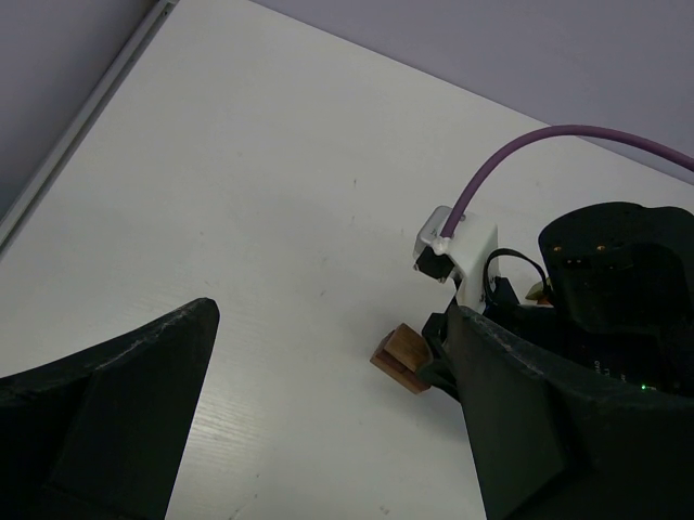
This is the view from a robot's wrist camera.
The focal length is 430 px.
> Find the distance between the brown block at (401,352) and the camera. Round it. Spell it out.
sixteen inches
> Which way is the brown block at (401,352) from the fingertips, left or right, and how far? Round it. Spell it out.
right by two inches
